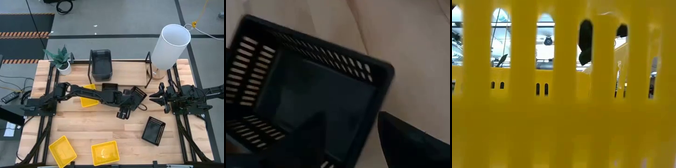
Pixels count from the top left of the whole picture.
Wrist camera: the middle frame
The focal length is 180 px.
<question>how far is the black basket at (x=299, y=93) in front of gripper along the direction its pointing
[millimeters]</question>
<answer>87 mm</answer>
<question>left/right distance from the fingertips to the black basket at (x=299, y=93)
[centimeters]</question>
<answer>5.4 cm left</answer>
